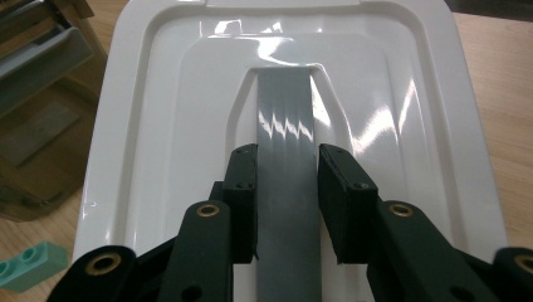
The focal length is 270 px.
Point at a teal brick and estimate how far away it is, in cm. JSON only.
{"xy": [28, 264], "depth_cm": 17.4}
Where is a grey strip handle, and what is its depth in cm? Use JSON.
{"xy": [285, 120], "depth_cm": 11.2}
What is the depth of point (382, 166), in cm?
11.8
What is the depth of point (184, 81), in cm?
14.7
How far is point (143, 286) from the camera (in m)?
0.061
